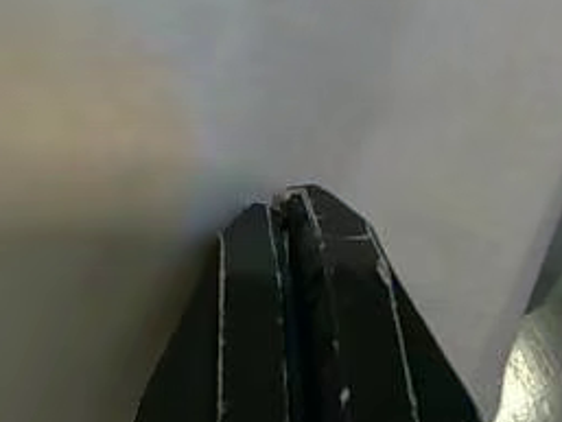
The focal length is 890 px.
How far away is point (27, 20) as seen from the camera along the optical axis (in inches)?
4.02

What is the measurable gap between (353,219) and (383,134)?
1.16 inches

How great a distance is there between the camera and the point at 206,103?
0.107 metres

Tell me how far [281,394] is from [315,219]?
0.021 meters

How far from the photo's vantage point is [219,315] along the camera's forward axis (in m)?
0.081

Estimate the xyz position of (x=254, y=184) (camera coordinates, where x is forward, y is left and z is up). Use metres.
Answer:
(0.111, 0.003, 0.003)

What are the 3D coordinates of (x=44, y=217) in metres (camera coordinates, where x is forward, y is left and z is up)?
(0.104, 0.028, -0.001)

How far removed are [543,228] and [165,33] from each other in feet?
0.191

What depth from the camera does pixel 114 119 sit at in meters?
0.105

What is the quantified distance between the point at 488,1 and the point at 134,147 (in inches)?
2.03

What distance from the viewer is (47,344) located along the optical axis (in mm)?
105

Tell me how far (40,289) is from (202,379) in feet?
0.119

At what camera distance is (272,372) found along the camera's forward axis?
0.075 meters

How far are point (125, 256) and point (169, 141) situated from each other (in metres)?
0.015

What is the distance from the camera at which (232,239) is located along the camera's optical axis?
0.297 ft

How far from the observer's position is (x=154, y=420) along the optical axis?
7.4 centimetres

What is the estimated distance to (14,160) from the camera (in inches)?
4.07

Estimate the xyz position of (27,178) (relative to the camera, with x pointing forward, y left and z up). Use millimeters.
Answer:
(104, 30, 4)
